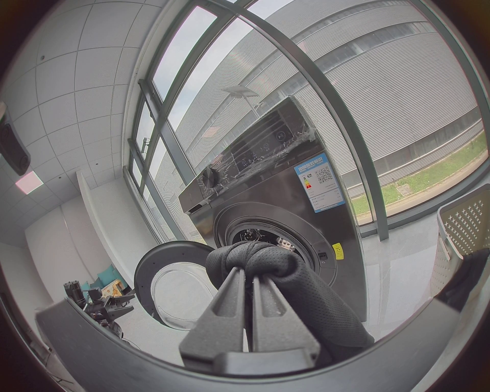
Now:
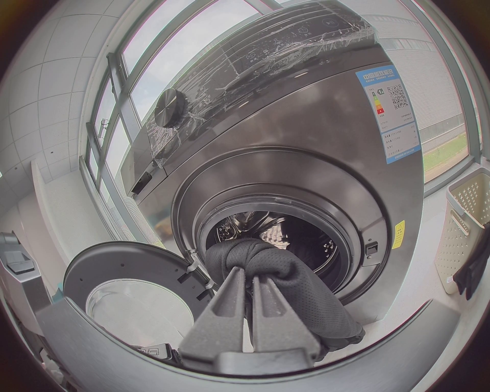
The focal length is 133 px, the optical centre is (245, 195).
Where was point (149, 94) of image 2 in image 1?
[184, 119]
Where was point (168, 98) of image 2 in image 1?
[209, 173]
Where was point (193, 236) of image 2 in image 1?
[225, 239]
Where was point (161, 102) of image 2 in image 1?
[205, 174]
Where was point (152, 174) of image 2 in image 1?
[202, 205]
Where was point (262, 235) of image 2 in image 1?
[278, 240]
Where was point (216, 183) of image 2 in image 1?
[236, 214]
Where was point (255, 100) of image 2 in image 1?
[248, 183]
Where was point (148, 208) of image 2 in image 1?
[200, 222]
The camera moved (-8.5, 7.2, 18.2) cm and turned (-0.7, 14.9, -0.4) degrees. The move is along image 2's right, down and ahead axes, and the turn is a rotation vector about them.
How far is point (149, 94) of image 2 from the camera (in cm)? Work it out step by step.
In image 1: (184, 119)
Lens distortion: too large to triangulate
Estimated depth ≈ 89.1 cm
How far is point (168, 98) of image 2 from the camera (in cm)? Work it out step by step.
In image 1: (209, 173)
Lens distortion: too large to triangulate
Estimated depth ≈ 14.7 cm
